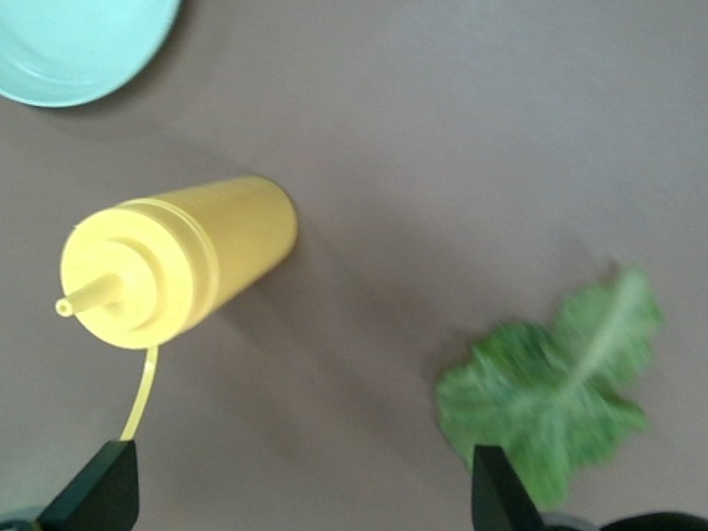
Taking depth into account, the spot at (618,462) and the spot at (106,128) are 42.0 centimeters apart.
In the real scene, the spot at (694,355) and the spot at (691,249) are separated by 6.7 centimeters, point to point.
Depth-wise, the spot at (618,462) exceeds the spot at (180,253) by 14.9 centimeters.
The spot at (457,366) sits 38.6 centimeters from the camera.
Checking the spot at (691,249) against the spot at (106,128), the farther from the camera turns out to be the spot at (106,128).
